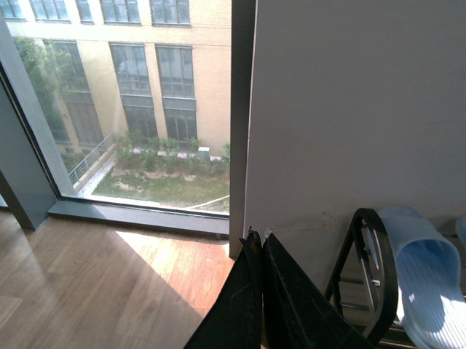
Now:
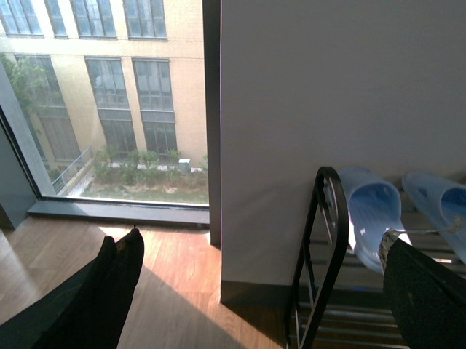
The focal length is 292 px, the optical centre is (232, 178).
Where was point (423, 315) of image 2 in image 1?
on the gripper
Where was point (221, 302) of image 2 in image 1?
hidden
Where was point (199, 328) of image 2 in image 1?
hidden
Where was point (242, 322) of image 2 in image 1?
hidden
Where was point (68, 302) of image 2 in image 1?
on the gripper
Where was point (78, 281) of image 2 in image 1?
on the gripper
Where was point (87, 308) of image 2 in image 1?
on the gripper
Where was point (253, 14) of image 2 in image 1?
out of view
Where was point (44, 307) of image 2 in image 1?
on the gripper
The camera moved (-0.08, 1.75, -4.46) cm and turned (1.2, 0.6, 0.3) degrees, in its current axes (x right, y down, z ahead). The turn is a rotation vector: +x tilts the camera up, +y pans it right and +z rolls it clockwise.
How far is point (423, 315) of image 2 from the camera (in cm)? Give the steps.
In image 1: it moves with the camera, so can't triangulate
Depth ≈ 7.6 cm
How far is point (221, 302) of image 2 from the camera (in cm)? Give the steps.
In image 1: hidden, so can't triangulate
Depth ≈ 87.1 cm
